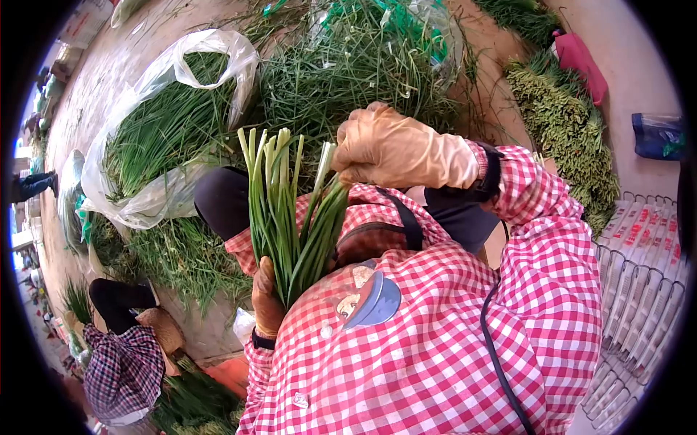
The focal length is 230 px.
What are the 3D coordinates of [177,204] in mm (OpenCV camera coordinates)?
(-526, -16, 517)

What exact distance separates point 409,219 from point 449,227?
0.136 meters

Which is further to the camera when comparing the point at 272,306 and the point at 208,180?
the point at 208,180

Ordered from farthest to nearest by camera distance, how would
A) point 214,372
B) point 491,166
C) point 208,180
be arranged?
point 214,372 > point 208,180 > point 491,166

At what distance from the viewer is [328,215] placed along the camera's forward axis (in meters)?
0.271

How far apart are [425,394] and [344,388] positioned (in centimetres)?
108.0

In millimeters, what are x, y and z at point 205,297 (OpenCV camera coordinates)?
(-647, 382, 769)

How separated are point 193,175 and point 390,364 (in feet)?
1.924

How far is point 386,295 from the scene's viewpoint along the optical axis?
202 mm

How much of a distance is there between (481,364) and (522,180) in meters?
0.177

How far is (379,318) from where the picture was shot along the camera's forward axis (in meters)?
0.183

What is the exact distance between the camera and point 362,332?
0.173 meters

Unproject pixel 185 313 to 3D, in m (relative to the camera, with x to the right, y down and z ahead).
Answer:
(-0.831, 0.513, 0.786)

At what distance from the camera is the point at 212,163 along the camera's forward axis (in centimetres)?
47.0

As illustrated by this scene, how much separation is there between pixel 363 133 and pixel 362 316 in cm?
16.9

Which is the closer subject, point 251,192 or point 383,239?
point 251,192

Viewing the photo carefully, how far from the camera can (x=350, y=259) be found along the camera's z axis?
32.1cm

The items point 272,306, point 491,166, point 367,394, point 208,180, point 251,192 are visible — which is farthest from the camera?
point 208,180

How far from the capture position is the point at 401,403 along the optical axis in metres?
0.775

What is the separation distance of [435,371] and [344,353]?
0.246ft

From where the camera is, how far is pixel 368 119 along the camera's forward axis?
0.721 feet

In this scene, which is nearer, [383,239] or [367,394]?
[367,394]

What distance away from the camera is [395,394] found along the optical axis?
0.781m
